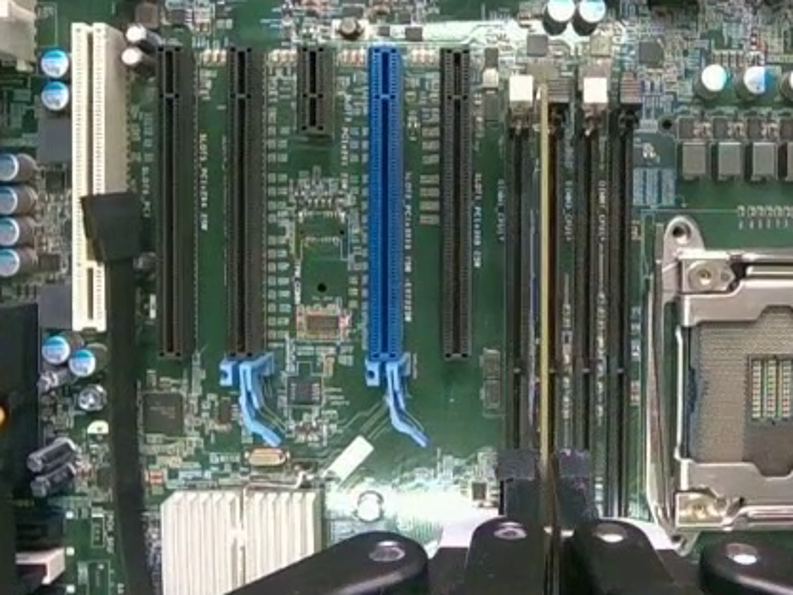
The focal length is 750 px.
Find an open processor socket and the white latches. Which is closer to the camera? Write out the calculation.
Open processor socket: pixel (776, 388), depth ≈ 22.6 cm
White latches: pixel (520, 88), depth ≈ 20.4 cm
Depths: 20.4 < 22.6
Closer: white latches
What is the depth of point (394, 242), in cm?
21.7
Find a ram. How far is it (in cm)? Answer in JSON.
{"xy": [544, 295], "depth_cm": 21.7}
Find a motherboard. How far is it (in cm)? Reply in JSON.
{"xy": [329, 331], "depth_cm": 22.3}
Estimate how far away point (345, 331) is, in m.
0.223
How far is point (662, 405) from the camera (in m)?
0.218
